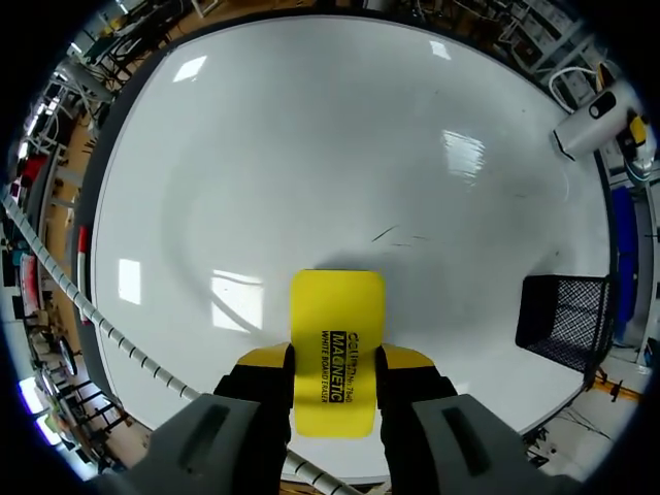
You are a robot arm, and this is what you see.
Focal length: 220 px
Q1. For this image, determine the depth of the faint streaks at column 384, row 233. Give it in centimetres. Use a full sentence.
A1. From the viewpoint of this photo, the faint streaks at column 384, row 233 are 14.9 centimetres away.

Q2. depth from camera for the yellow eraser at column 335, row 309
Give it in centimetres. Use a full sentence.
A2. Relative to the camera, the yellow eraser at column 335, row 309 sits at a depth of 10.3 centimetres.

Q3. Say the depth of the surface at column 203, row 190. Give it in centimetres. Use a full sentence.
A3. Measured from the camera, the surface at column 203, row 190 is 14.9 centimetres away.

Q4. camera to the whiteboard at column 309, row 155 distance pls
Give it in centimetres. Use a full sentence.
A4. From the lens, the whiteboard at column 309, row 155 is about 15.2 centimetres away.

